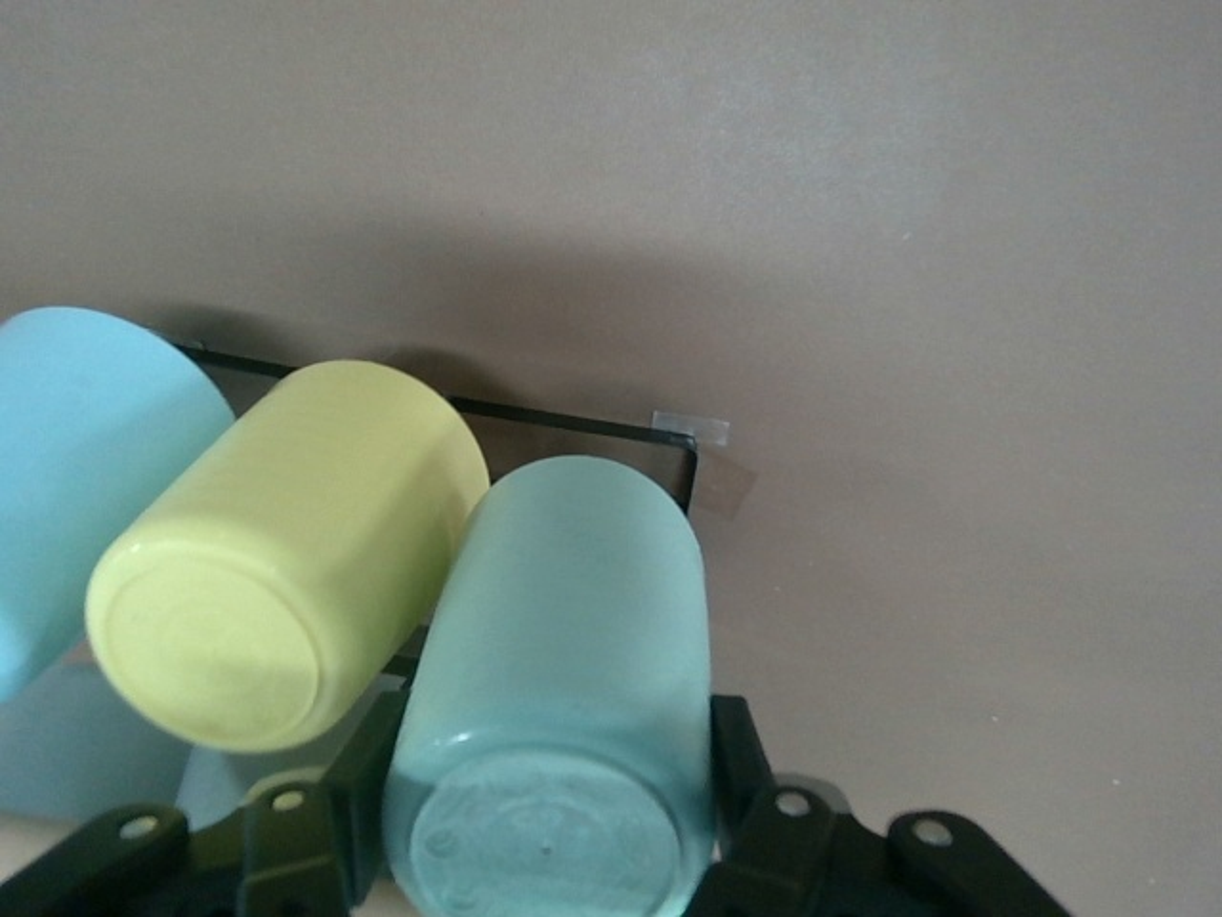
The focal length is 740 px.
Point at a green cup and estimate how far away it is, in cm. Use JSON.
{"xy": [564, 669], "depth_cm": 13.0}
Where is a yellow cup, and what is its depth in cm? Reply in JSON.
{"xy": [287, 554], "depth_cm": 14.7}
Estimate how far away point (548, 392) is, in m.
0.29
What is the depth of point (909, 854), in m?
0.10
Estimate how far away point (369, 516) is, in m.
0.17
